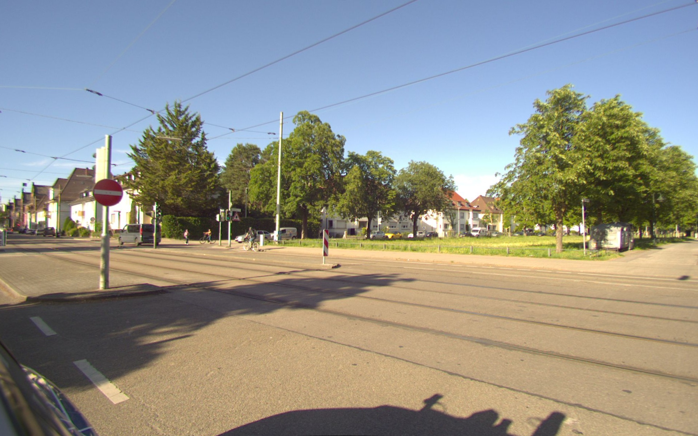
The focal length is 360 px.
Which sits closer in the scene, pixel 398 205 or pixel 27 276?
pixel 27 276

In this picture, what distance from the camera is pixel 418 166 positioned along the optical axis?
52.1m

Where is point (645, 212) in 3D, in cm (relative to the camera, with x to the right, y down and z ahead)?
(2679, -35, 3218)

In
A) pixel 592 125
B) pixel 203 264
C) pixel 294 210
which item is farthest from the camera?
pixel 294 210

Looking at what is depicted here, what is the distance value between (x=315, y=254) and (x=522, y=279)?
14790mm

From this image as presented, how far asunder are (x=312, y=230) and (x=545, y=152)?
41.3 m

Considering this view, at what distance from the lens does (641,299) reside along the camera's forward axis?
24.4ft

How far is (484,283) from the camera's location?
966 centimetres

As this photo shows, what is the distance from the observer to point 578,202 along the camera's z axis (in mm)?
21726

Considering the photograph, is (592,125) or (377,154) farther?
(377,154)

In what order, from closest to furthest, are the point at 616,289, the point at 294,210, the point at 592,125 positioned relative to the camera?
the point at 616,289
the point at 592,125
the point at 294,210

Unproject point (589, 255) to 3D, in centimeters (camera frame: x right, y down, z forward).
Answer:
(1195, 186, 1766)

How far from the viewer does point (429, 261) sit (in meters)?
18.6

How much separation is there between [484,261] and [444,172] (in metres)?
34.9

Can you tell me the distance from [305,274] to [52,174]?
47002 millimetres

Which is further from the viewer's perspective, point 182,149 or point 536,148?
point 182,149

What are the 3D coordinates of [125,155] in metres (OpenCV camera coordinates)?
(-26.93, -7.37, 44.87)

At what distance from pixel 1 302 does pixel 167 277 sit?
412 cm

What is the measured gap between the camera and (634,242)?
23.3 meters

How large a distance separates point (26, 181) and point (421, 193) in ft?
133

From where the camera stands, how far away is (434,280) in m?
10.2

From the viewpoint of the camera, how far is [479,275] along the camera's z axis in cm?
1195

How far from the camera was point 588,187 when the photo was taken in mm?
19419
